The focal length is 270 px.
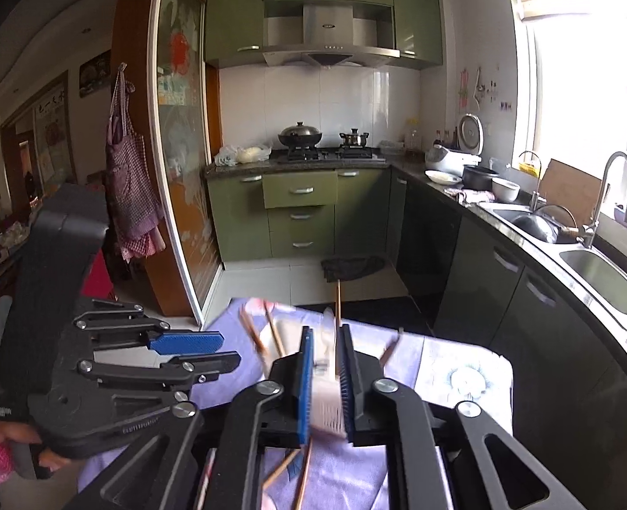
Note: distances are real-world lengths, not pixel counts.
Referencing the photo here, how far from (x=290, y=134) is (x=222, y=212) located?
0.73m

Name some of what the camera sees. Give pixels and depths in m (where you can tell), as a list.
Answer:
- holder (326,402): 0.260 m
- upright chopstick (338,315)

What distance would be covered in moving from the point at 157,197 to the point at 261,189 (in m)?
0.74

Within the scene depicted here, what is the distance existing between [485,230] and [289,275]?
144.4 cm

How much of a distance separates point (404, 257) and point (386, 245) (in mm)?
362

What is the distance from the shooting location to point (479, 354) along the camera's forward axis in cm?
41.7

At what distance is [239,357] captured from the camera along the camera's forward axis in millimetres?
179

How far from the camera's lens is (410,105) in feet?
6.63

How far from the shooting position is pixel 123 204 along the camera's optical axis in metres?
1.06

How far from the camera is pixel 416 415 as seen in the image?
58mm

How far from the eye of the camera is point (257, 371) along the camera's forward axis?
16.61 inches

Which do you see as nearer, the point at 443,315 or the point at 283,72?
the point at 443,315

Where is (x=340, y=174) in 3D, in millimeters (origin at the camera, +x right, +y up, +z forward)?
(174, 532, 1730)

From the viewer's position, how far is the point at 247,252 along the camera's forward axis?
6.592 feet

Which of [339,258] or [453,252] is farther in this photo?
[339,258]

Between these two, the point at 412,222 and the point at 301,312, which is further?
the point at 412,222

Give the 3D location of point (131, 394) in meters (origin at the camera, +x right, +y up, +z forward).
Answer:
(-0.087, -0.063, 0.093)

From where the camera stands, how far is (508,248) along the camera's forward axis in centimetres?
69.8
